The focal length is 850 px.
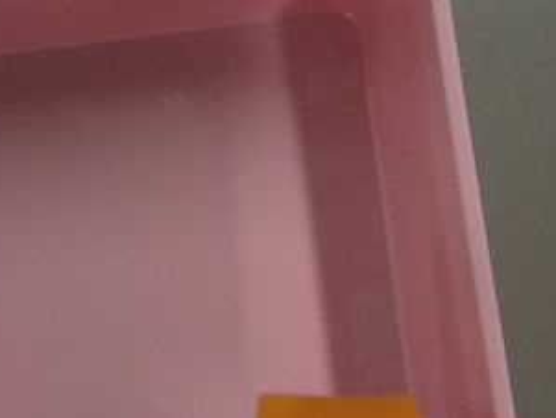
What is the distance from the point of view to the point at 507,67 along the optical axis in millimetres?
289

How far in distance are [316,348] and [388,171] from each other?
6.2cm

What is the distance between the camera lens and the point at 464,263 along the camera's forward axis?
0.660 feet

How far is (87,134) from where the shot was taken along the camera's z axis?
29.0cm

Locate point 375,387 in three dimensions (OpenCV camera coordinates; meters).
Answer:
(0.031, 0.057, 0.280)

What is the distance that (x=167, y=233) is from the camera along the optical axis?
28.6cm

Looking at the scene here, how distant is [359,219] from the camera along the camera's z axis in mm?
285

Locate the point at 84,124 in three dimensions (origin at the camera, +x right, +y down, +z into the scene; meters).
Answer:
(-0.066, -0.029, 0.291)

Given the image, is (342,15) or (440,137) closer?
(440,137)

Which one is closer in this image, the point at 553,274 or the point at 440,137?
the point at 440,137

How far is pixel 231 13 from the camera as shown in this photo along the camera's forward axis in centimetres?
28.4

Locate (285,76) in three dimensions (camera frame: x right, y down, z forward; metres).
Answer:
(0.003, -0.045, 0.290)

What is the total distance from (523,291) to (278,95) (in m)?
0.104

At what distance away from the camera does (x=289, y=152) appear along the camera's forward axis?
28.7 centimetres

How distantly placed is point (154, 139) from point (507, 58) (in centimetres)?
12.3

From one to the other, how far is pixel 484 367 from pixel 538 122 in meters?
0.120

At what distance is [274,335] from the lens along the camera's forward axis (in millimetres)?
282

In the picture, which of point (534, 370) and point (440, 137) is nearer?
point (440, 137)

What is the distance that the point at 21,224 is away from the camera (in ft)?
0.946

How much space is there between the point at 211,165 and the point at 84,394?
8.5 centimetres

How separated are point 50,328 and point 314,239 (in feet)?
0.302
